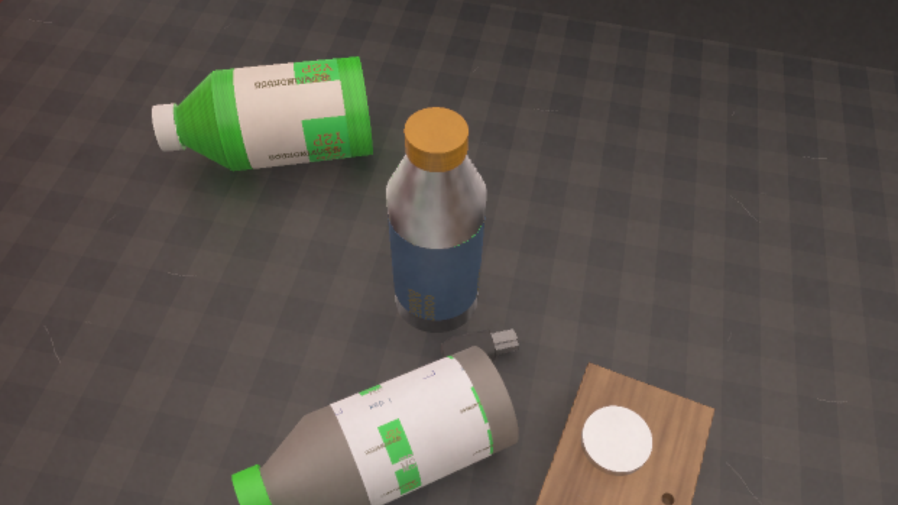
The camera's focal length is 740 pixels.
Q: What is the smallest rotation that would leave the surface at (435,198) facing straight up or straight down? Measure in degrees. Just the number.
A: 65
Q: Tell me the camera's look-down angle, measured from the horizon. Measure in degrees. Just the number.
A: 53
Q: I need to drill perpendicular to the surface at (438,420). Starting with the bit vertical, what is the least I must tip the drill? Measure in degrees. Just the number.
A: 23
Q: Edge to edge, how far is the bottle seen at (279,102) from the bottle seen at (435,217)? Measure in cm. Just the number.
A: 8.6
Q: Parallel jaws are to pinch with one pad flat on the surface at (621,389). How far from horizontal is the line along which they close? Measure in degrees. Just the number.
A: 90
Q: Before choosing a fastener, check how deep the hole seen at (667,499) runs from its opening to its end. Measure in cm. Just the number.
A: 0.7
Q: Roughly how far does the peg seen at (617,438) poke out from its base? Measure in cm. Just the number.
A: 0.6
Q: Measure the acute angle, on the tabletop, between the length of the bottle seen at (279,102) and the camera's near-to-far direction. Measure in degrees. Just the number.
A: 78
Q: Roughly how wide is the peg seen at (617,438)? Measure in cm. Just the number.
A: 3.7
